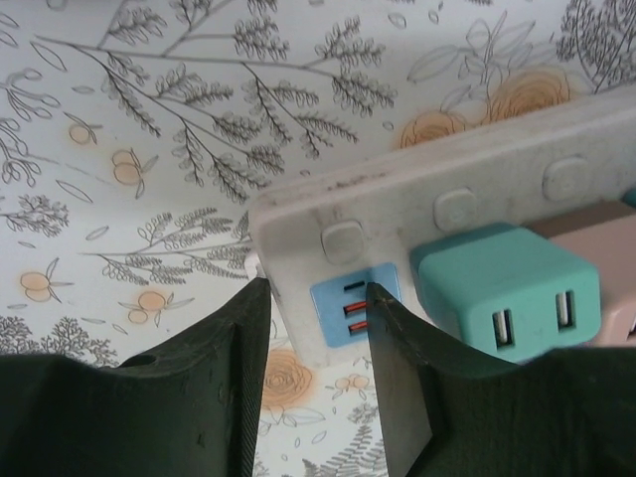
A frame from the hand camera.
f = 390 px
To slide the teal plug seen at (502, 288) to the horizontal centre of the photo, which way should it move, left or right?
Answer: left
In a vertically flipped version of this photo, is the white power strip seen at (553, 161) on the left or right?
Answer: right
